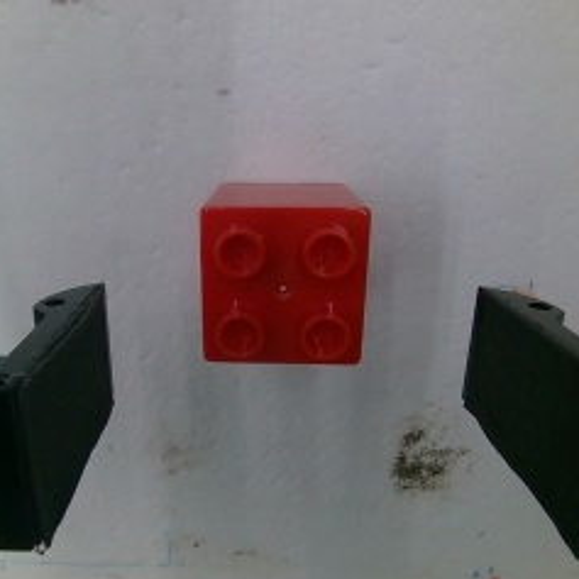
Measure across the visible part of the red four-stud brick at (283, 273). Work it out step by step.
Physical span ≈ 3.1 cm
Opposite edges: (201, 273), (367, 273)
Span in pixels = 367 - 201 = 166 px
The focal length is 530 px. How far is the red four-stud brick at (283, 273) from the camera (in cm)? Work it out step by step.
Distance = focal length · physical span / span in pixels = 530 · 3.1 / 166 = 9.9 cm
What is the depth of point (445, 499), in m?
0.159
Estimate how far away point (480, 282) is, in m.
0.138
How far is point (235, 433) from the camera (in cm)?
15.5
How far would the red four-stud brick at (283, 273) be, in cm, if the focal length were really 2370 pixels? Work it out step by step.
Distance = focal length · physical span / span in pixels = 2370 · 3.1 / 166 = 44.3 cm
